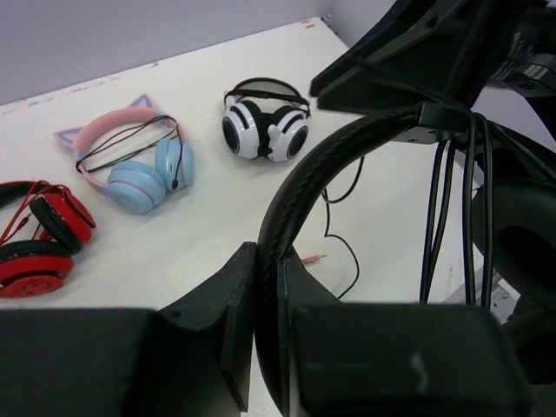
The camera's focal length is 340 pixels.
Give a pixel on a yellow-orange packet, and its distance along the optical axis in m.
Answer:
Can't see any yellow-orange packet.
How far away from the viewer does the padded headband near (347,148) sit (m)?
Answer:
0.126 m.
